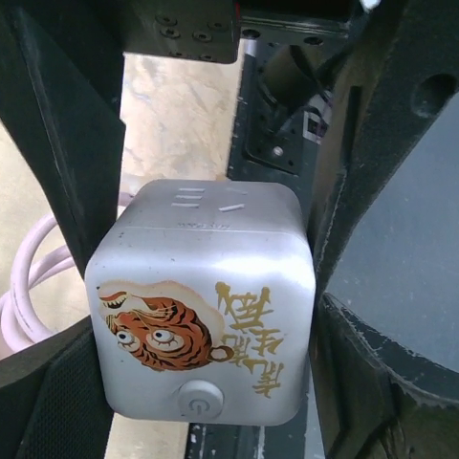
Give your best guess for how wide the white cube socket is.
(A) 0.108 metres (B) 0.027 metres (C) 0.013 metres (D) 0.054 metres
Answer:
(D) 0.054 metres
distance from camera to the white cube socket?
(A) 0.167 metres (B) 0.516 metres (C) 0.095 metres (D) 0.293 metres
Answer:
(C) 0.095 metres
